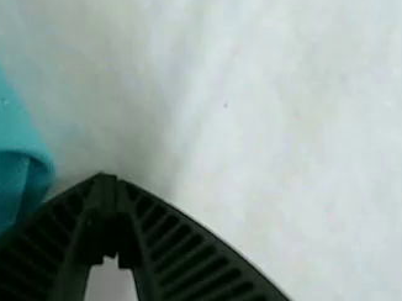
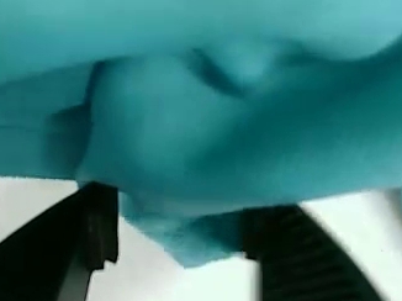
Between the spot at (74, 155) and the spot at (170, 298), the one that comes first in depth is the spot at (74, 155).
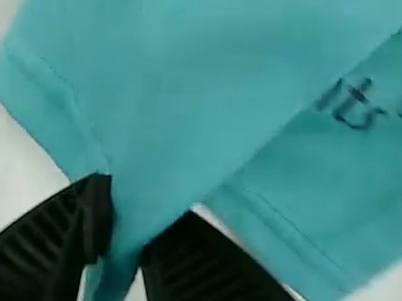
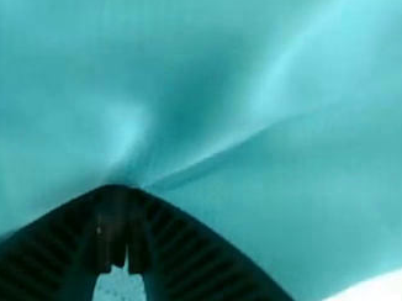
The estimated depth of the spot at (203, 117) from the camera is 122 millimeters.
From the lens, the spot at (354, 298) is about 165 millimeters away.
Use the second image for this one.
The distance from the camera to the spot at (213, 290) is 161 millimeters.
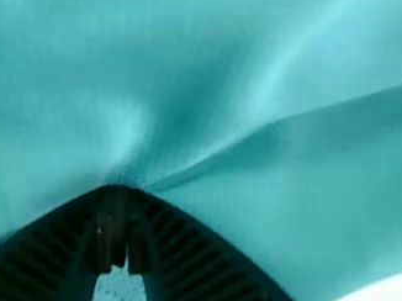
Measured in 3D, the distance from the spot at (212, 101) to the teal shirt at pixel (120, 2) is 30 millimeters.
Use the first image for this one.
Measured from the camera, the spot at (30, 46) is 125 millimeters away.
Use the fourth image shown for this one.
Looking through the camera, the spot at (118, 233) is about 115 millimeters away.
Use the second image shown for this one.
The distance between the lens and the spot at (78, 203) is 118 millimeters.
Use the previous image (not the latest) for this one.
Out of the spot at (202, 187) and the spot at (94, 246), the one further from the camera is the spot at (202, 187).
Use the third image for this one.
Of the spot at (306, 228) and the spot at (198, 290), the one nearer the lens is the spot at (198, 290).
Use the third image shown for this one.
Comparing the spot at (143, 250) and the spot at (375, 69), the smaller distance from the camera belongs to the spot at (143, 250).
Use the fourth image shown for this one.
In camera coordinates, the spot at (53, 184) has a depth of 120 millimeters.
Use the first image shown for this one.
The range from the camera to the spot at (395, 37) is 129 millimeters.
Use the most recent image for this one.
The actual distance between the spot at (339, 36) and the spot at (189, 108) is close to 35 millimeters.
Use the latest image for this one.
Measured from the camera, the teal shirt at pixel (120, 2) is 101 millimeters away.
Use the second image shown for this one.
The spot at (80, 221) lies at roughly 113 millimeters from the camera.
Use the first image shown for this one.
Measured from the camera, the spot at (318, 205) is 138 millimeters away.
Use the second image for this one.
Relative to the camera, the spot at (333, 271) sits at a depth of 101 millimeters.
